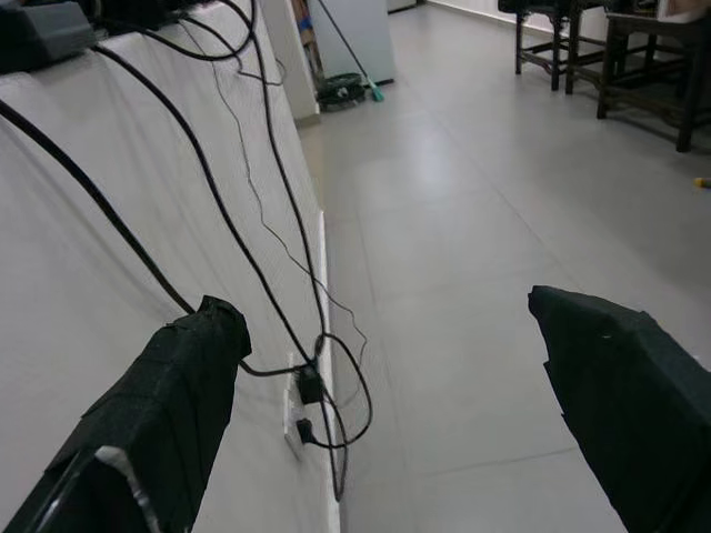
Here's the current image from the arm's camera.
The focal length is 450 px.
- estimated 3D distance, point 138,211 to the wall socket at 301,415: 453 mm
- point 199,77 camera distance: 521 mm
- point 260,389–point 463,468 distance: 505 mm
- camera-to-wall socket at 301,415 distance: 689 mm
- less depth (point 283,511 vs point 138,211): point 138,211
- point 463,468 z-depth: 856 mm
- lens-to-point 260,389 distance: 534 mm
- distance from point 173,430 to point 199,77: 534 mm
